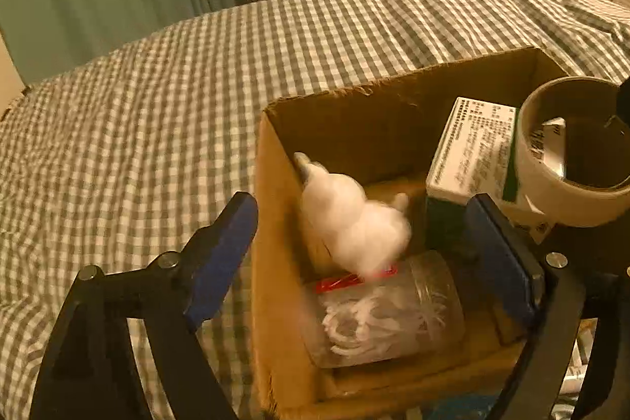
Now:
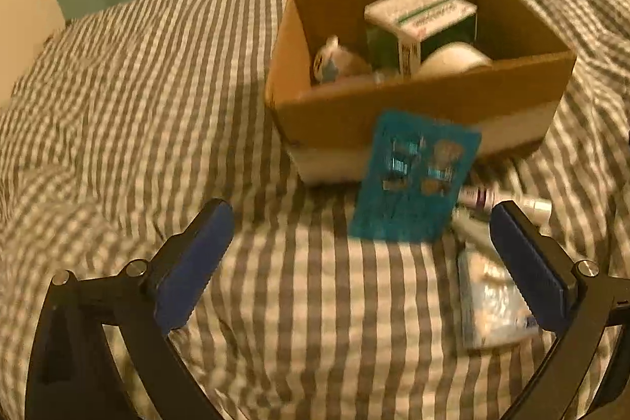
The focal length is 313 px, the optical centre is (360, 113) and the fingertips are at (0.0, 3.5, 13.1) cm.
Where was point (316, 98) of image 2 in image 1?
out of view
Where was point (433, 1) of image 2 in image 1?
[482, 121]
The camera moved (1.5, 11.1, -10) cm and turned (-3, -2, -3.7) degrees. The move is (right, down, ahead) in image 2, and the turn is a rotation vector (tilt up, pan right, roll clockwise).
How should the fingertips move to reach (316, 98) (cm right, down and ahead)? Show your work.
Same point in image 1: out of view, so can't triangulate
Estimated depth ~ 17.7 cm
Right of the camera = (x - centre x) * depth / focal length = (316 - 360) * 17.7 / 313 = -2.5 cm
Down from the camera = (y - centre y) * depth / focal length = (98 - 113) * 17.7 / 313 = -0.8 cm
From the fingertips = (right, down, depth) - fingertips = (-2.5, -0.8, 17.7) - (0.0, 3.5, 13.1) = (-2.5, -4.3, 4.6) cm
Would the fingertips close on that exact spot? no
